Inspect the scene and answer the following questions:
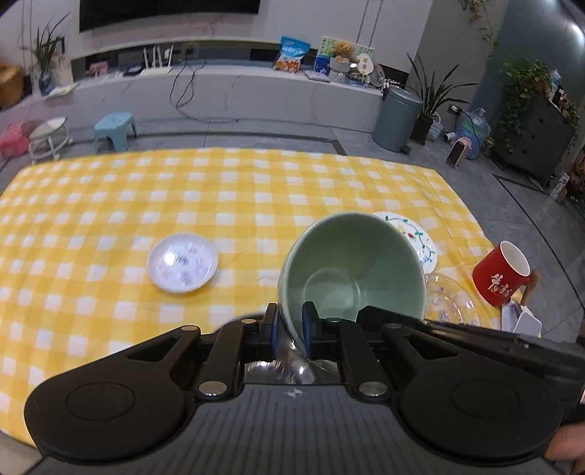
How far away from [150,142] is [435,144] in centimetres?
205.4

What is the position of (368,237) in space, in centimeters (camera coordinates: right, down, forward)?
(5.0, -0.4, 17.9)

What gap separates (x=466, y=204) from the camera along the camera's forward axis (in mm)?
1398

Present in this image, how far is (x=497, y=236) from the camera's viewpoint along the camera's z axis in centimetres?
126.3

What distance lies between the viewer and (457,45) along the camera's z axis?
1.392 m

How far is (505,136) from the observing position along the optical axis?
1872 mm

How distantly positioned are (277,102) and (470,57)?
5.380 feet

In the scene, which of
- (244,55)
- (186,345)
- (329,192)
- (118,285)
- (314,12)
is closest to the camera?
(186,345)

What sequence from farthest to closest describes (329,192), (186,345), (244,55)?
(244,55) > (329,192) > (186,345)

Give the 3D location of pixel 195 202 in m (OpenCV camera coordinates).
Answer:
(-0.162, -0.069, 0.431)

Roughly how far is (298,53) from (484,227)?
155.2cm

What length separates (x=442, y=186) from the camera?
2.073 ft

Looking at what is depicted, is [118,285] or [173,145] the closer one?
[118,285]

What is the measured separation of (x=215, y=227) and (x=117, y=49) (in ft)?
5.977

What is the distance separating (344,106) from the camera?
1585 millimetres

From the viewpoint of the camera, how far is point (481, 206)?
143.5 cm

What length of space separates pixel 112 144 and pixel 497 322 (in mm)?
1678

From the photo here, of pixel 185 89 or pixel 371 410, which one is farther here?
pixel 185 89

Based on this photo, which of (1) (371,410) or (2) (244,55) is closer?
(1) (371,410)

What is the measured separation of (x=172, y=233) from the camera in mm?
381

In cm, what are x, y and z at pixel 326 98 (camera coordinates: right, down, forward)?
(20.9, -90.8, 153.6)

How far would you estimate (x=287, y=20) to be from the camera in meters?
1.293

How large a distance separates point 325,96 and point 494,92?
1.679m
